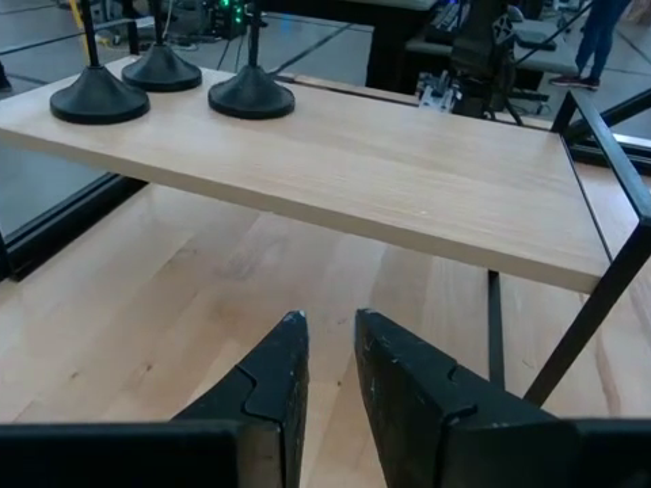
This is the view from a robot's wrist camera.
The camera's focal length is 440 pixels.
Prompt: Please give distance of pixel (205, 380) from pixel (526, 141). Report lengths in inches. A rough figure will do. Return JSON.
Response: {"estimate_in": 12}

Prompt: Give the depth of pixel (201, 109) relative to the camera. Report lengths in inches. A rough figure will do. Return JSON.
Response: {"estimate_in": 13}

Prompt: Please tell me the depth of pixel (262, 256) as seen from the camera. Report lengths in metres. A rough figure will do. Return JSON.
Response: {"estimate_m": 0.43}

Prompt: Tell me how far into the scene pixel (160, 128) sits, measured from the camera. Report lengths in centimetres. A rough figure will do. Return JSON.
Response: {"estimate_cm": 29}

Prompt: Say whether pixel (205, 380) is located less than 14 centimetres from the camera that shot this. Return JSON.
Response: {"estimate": false}

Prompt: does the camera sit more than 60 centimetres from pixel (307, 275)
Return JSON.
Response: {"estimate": false}

